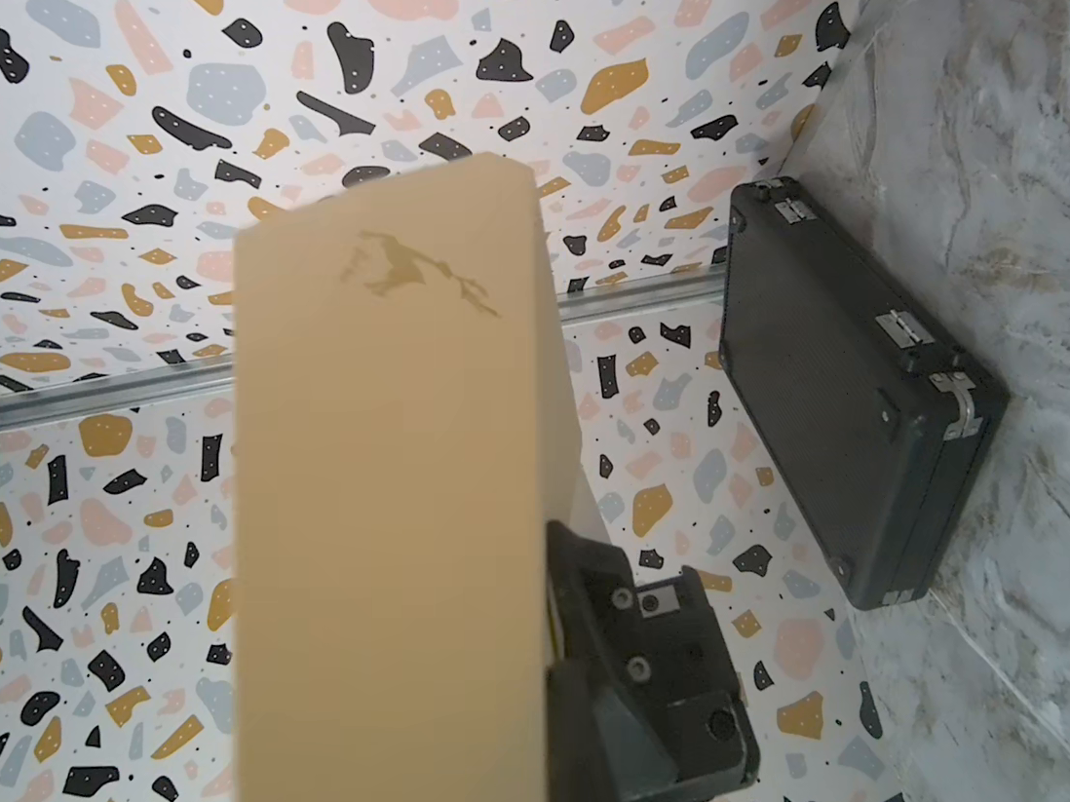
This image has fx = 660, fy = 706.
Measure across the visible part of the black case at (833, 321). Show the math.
Physical size ≈ 30.3 cm
Opposite edges: (759, 182), (948, 536)
Apparent size = √((948 - 759)² + (536 - 182)²) = 401 px
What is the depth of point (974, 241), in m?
0.40
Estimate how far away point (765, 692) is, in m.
0.71
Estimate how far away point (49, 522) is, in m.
0.78
